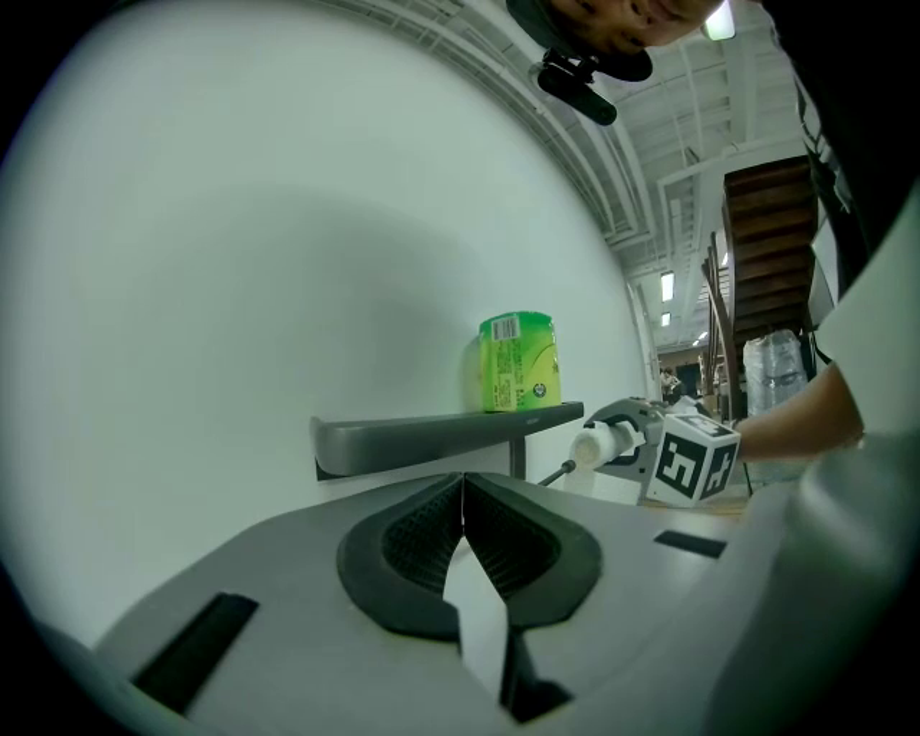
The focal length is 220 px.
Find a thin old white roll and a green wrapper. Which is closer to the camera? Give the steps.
Thin old white roll: at (605, 443), depth ≈ 25.1 cm
Green wrapper: at (516, 362), depth ≈ 21.3 cm
Compare the depths: 21.3 < 25.1
Answer: green wrapper
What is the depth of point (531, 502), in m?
0.068
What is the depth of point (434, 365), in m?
0.226
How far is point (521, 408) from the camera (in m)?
0.207
